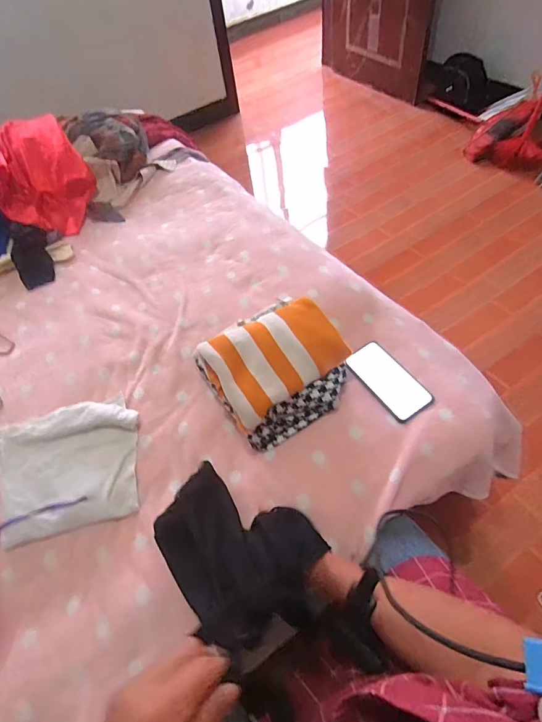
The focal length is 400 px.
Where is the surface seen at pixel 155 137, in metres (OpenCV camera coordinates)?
(-0.410, -0.791, 1.422)

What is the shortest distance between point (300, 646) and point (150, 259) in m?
0.837

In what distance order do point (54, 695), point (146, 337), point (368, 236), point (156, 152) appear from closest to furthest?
1. point (54, 695)
2. point (146, 337)
3. point (156, 152)
4. point (368, 236)

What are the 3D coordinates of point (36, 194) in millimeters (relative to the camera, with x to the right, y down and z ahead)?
(-654, -466, 1121)

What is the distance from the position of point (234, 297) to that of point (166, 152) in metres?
0.719

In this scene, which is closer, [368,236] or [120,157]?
[120,157]

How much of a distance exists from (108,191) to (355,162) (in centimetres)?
134.4

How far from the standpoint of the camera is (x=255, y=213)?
1.048m

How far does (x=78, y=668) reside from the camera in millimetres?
566

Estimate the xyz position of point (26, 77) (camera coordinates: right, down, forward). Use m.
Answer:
(-1.258, -1.462, 2.068)

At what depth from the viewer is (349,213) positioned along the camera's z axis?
76.53 inches

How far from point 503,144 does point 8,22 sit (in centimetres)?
247.9

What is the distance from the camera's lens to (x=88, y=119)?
116.6 centimetres

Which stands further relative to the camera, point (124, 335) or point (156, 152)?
point (156, 152)

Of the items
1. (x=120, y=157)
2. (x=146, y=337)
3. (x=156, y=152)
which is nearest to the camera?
(x=146, y=337)

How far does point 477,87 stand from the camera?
7.422ft

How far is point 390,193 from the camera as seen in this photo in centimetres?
187.6

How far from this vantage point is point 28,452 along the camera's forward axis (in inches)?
26.99

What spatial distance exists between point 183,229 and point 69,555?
0.758m

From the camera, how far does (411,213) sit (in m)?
1.788

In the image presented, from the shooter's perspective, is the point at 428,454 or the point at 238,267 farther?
the point at 238,267

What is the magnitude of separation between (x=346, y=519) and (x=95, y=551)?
15.91 inches

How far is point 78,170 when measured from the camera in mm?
1114
